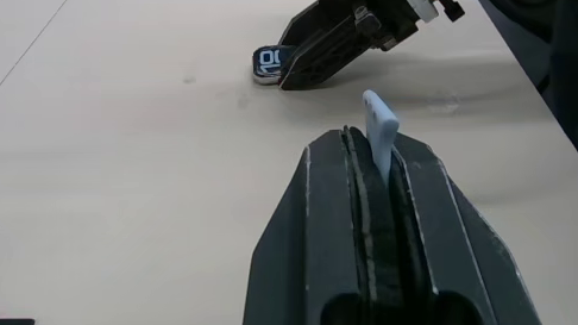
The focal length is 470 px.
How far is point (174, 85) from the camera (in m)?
0.331
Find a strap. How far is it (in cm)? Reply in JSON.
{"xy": [377, 126], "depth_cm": 7.5}
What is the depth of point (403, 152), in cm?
7.7
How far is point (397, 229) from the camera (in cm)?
6.7
